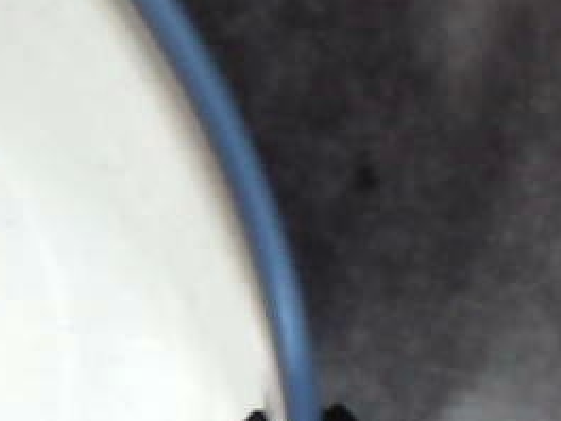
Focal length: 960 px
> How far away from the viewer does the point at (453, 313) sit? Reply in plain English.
I'd say 13.1 cm.
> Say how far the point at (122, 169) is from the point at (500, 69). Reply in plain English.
The distance is about 5.4 cm.
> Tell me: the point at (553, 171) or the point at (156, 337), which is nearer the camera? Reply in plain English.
The point at (553, 171), I think.
